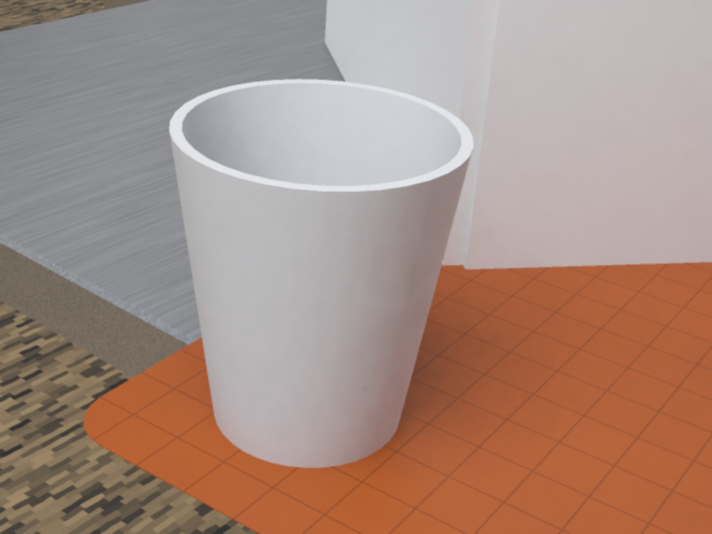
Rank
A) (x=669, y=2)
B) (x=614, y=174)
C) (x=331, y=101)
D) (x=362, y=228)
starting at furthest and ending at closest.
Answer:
1. (x=614, y=174)
2. (x=669, y=2)
3. (x=331, y=101)
4. (x=362, y=228)

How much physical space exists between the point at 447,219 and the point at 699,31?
155 millimetres

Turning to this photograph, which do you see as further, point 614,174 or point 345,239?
point 614,174

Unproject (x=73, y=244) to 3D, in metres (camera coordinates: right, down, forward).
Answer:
(-0.102, -0.008, 0.403)

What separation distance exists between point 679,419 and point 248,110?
0.155 meters

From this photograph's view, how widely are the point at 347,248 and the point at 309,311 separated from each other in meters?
0.020

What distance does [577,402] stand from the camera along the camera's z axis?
1.095 ft

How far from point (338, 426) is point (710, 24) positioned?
0.641ft

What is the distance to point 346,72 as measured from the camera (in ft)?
1.900

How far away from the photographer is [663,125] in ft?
1.284

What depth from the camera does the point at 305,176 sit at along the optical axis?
32.1cm

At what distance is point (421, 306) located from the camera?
0.936ft

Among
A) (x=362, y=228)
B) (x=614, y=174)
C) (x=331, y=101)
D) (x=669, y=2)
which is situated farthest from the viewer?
(x=614, y=174)

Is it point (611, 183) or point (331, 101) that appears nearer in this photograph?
point (331, 101)

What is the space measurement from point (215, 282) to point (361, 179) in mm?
64

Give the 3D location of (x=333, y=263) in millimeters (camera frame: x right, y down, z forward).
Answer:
(-5, -1, 259)

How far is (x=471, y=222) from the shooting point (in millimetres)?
396

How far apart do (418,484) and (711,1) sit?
0.640 feet

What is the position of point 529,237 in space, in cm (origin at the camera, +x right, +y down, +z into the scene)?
(6.3, -1.1, 40.3)

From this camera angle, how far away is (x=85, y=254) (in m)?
0.396

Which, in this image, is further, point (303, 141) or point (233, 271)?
point (303, 141)

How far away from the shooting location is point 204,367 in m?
0.337

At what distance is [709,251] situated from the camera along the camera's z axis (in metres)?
0.421
